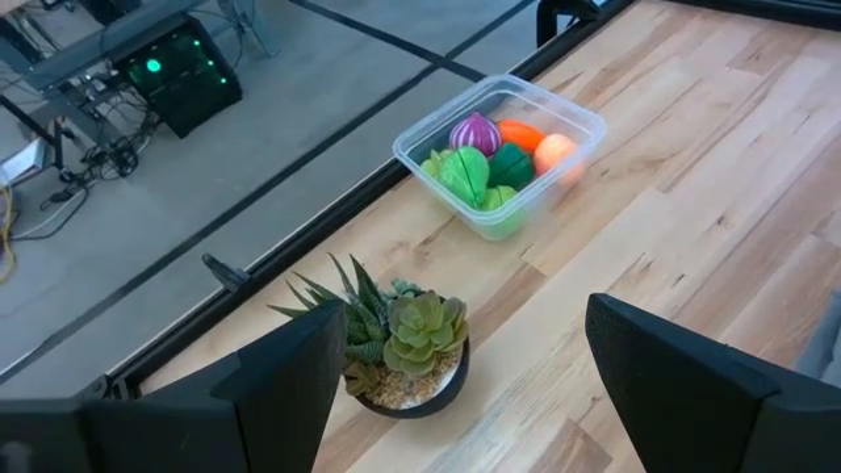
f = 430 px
**How far do the arm's fingertips sit from the tupperware at (x=500, y=150)? Answer in millimetres. Roughly is fine.**
368 millimetres

